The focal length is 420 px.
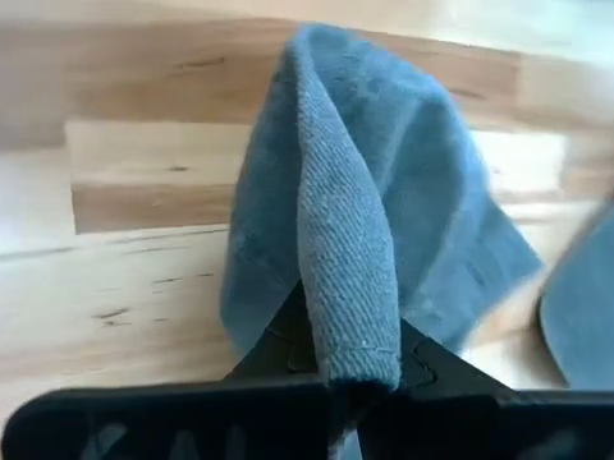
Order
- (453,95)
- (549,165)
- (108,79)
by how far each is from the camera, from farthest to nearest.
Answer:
(549,165), (453,95), (108,79)

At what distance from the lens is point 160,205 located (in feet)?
0.579

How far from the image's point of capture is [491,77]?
23.1 cm

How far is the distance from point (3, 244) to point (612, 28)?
1.161 ft

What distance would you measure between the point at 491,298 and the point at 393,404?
222 mm

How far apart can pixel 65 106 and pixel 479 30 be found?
20.3 cm

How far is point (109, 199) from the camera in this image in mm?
168

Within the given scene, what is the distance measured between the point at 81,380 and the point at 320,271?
15.7 cm

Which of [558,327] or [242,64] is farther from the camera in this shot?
[558,327]

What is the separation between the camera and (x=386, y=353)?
6.7 centimetres

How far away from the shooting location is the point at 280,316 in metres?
0.083

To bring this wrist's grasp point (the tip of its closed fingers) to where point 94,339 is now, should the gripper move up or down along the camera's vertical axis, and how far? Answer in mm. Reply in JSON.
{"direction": "down", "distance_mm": 27}

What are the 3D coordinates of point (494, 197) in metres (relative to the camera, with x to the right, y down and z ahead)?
(0.116, -0.020, 0.255)

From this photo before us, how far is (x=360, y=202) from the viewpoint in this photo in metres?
0.082

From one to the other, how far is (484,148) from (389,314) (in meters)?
0.201

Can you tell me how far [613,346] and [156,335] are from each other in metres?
0.319

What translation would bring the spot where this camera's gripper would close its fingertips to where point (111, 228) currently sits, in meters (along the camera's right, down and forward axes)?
(-0.091, -0.021, 0.062)

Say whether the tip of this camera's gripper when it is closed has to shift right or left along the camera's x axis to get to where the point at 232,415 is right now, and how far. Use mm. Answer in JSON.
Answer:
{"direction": "left", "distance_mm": 17}

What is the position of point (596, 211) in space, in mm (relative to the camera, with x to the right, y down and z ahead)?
(215, -14, 304)

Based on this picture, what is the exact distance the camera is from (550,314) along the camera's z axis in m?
0.294

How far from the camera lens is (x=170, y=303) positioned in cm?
18.9

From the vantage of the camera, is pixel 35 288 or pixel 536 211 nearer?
pixel 35 288

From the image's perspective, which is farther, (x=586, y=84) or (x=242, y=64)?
(x=586, y=84)

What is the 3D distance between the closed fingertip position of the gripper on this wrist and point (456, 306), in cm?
15.6

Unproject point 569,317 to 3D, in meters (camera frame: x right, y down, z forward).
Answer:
(0.189, 0.063, 0.295)

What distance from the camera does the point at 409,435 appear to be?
0.059m

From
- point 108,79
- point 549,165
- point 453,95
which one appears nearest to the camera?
point 108,79
